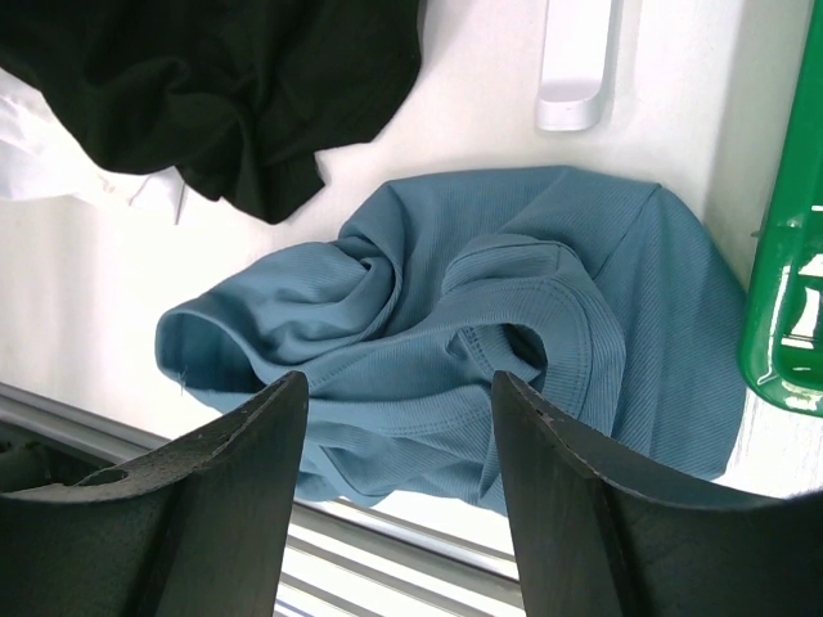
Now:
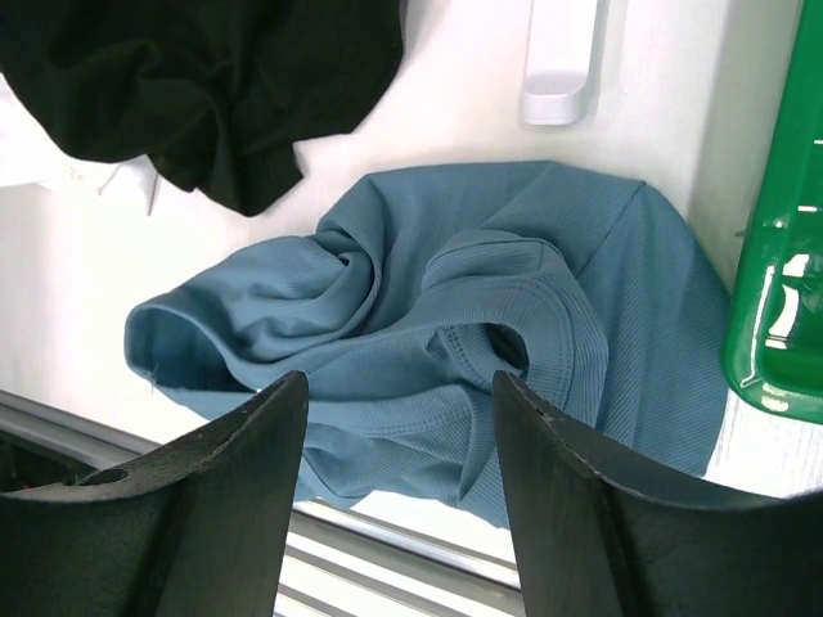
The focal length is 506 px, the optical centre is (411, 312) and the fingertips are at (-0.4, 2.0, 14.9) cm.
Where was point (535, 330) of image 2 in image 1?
[553, 331]
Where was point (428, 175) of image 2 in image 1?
[447, 181]
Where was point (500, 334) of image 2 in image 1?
[519, 335]
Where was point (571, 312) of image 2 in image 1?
[588, 313]
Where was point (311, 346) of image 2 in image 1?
[335, 348]
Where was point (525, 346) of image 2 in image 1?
[543, 346]
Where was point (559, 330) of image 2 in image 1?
[576, 331]
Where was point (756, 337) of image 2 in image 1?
[773, 335]
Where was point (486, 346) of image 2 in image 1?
[505, 347]
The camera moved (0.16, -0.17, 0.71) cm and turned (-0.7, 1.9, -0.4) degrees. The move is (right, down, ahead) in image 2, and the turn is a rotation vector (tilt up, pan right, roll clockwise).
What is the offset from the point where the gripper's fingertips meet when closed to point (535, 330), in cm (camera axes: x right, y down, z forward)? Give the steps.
In image 1: (553, 331)
Lens distortion: small
With the camera's turn undone = (553, 331) rotated by (0.7, -1.9, 0.4) degrees = (535, 326)
Shift in y = 326 - 330 = -4 px, too small to triangulate
Depth ≈ 19.5 cm
Right of the camera = (x - centre x) · depth / focal length = (535 - 411) · 19.5 / 506 = 4.8 cm
Down from the camera = (y - centre y) · depth / focal length = (330 - 312) · 19.5 / 506 = 0.7 cm
Offset = (right, down, depth) - fingertips = (4.8, 0.7, 19.5) - (-0.4, 2.0, 14.9) = (5.2, -1.3, 4.6) cm
Between the fingers? no
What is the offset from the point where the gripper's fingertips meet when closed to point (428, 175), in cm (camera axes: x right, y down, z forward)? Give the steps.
In image 1: (447, 181)
Lens distortion: small
With the camera's turn undone = (447, 181) rotated by (0.7, -1.9, 0.4) degrees = (431, 175)
Shift in x = 431 - 428 = 3 px, too small to triangulate
Depth ≈ 26.7 cm
Right of the camera = (x - centre x) · depth / focal length = (428 - 411) · 26.7 / 506 = 0.9 cm
Down from the camera = (y - centre y) · depth / focal length = (175 - 312) · 26.7 / 506 = -7.2 cm
Offset = (right, down, depth) - fingertips = (0.9, -7.2, 26.7) - (-0.4, 2.0, 14.9) = (1.3, -9.2, 11.8) cm
Between the fingers? no
